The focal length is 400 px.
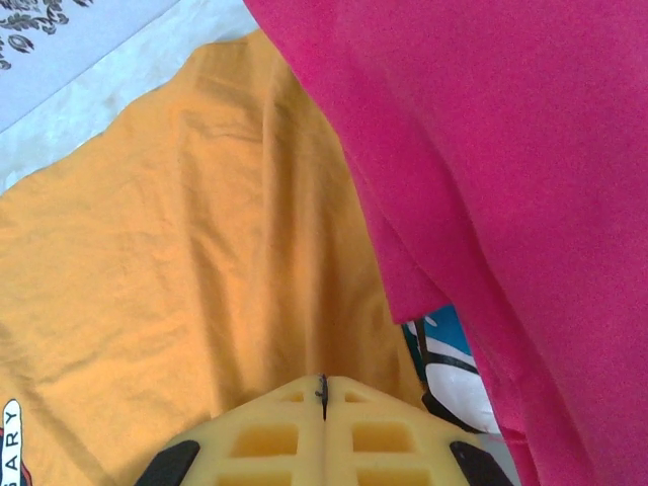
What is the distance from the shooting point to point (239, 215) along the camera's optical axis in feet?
0.79

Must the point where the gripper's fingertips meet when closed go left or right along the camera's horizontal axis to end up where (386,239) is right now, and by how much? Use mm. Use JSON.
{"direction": "right", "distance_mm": 19}

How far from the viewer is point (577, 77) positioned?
8.9cm

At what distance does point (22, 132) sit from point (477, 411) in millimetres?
394

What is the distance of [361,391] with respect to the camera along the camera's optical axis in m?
0.08

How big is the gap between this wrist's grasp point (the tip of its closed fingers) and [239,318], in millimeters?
142

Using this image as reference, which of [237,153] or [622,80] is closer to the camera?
[622,80]

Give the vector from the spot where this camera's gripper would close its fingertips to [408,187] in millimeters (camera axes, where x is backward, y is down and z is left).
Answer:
(-21, -52, -24)

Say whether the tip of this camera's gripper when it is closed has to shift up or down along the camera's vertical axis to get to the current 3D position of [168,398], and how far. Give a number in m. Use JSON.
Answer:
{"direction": "down", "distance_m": 0.053}

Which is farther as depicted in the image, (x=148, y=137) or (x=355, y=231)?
(x=148, y=137)

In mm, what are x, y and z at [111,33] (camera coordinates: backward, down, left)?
(-303, -164, 163)

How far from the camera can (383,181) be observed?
12.1 centimetres

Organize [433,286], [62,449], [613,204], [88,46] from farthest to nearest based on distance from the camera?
[88,46] → [62,449] → [433,286] → [613,204]

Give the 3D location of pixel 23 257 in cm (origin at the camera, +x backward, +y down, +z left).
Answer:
(-29.9, 0.8, 22.8)

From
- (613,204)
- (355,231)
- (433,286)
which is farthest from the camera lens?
(355,231)

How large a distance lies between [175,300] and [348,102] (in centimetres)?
17.2

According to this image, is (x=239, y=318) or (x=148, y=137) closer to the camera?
(x=239, y=318)

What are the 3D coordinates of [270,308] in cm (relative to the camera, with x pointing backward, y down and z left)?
(-22.0, 3.4, 2.9)

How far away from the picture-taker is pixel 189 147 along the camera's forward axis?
266mm

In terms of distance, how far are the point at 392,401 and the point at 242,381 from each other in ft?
0.52

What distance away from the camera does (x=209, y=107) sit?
26.8 centimetres

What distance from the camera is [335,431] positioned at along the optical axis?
0.218 feet

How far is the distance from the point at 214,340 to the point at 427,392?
0.13m

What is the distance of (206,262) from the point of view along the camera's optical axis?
242 millimetres

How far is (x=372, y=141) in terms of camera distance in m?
0.12

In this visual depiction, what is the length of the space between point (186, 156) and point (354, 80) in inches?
6.83
